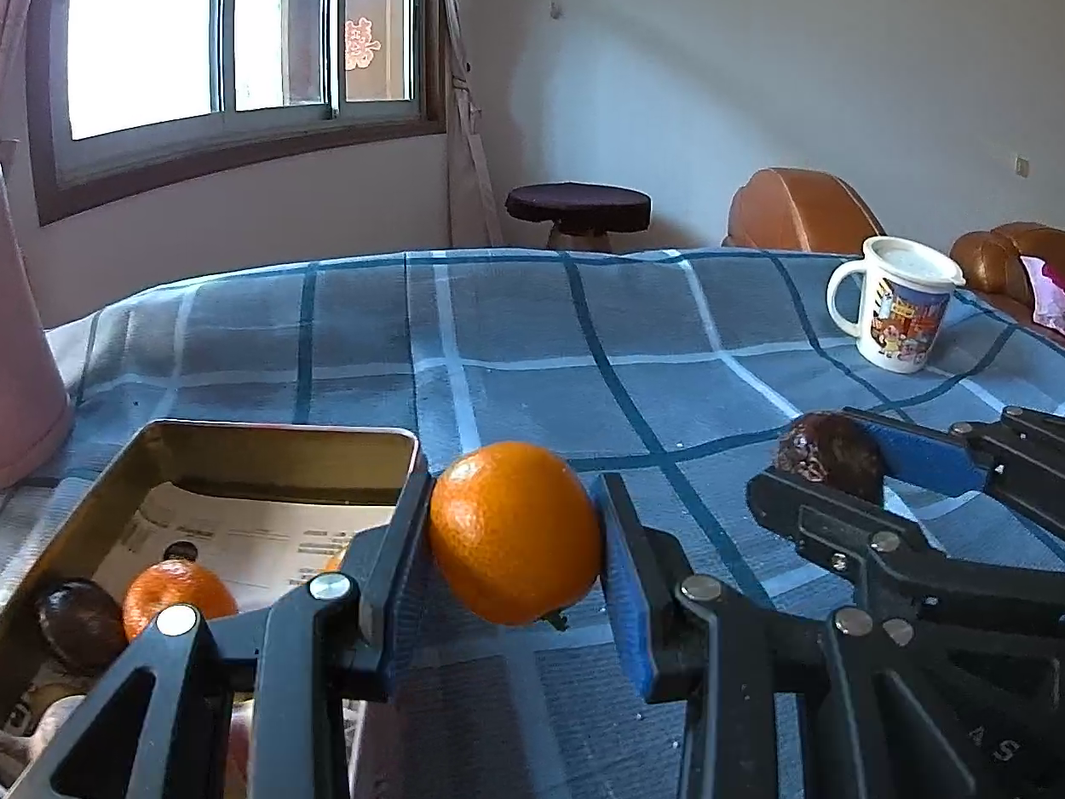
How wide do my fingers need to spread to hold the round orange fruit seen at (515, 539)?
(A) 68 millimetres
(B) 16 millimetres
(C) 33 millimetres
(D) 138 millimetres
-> C
